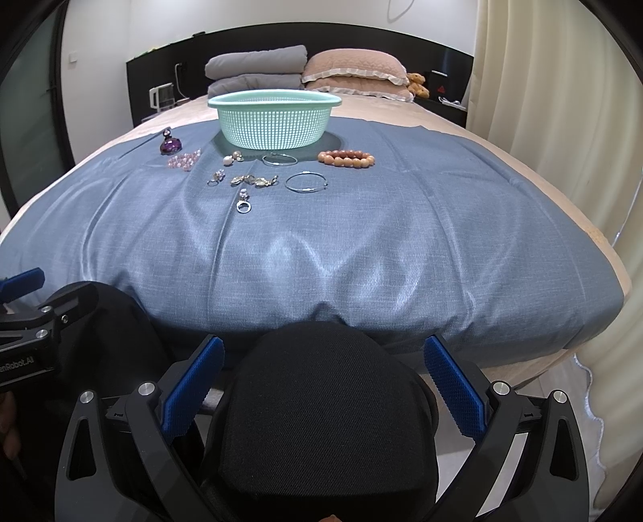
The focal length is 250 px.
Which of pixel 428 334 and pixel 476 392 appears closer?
pixel 476 392

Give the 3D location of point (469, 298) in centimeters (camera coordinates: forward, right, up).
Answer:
(16.5, 11.5, -2.4)

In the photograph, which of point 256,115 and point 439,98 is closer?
point 256,115

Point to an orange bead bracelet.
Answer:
(347, 158)

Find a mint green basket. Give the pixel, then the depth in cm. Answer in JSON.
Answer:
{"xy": [275, 121], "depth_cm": 26.7}

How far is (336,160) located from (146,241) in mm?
232

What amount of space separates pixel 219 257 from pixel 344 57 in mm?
1615

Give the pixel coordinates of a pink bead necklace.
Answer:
[185, 160]

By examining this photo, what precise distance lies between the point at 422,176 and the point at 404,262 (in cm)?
16.5

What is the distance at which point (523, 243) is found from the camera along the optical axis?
198mm

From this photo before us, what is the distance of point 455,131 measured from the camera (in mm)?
626

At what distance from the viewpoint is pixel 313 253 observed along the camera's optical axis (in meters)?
0.18

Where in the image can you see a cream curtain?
[563,121]

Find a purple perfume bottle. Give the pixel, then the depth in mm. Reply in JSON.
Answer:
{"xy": [170, 143], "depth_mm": 339}

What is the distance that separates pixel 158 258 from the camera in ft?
0.59

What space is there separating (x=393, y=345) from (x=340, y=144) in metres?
0.31

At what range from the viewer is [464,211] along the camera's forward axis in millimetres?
228

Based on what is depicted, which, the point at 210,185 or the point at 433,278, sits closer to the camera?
the point at 433,278

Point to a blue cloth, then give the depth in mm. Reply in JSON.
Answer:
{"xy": [362, 241], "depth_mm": 193}

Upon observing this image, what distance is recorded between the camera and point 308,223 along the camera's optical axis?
0.20 meters

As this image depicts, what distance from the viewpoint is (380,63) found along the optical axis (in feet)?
3.60

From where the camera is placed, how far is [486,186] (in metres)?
0.28

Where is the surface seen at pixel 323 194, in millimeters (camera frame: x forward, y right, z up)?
(233, 3, 71)
